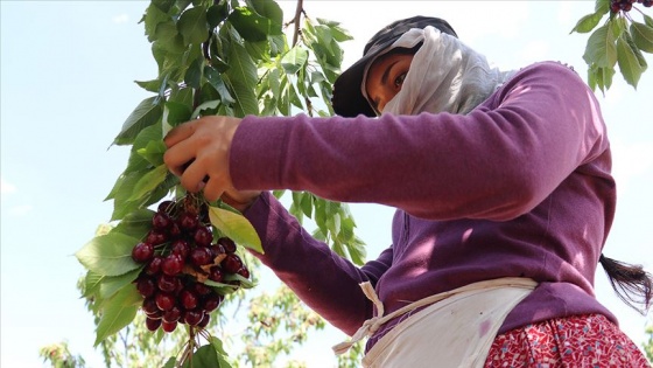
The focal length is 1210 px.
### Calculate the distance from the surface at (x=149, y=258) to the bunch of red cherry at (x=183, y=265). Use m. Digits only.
0.04

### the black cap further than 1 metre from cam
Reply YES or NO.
YES

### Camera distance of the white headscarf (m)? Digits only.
1.76

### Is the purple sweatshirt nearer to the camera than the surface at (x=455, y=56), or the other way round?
purple sweatshirt

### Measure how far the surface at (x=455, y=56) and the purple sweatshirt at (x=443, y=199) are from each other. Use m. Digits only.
0.52

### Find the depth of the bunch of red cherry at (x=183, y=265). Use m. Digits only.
1.47

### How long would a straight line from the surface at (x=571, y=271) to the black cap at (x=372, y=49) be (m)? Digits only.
0.58

